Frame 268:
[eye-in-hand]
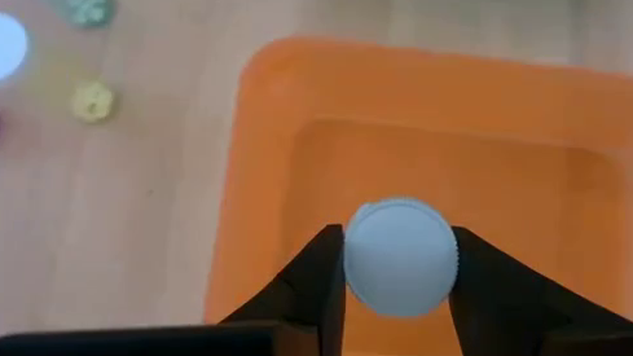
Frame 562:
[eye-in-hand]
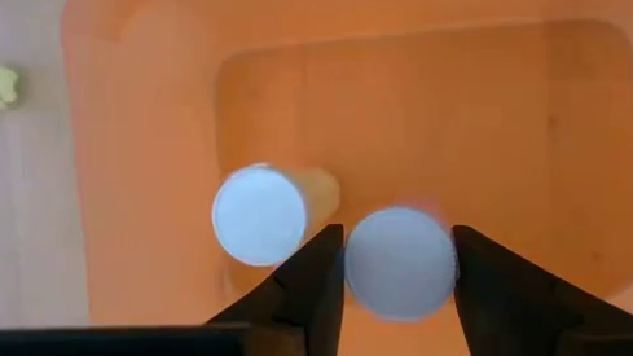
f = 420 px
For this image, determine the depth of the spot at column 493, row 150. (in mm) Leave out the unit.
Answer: 161
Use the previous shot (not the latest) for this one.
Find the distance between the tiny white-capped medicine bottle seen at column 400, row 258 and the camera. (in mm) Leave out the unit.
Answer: 89
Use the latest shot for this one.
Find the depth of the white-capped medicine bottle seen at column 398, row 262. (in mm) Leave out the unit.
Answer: 92
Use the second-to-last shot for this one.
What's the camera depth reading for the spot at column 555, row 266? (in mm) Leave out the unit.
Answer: 194
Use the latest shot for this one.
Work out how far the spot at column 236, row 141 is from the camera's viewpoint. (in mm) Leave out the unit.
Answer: 183
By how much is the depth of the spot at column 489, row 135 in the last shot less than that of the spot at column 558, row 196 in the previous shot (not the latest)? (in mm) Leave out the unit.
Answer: 38
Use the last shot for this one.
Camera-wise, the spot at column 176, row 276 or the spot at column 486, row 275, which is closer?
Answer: spot at column 486, row 275
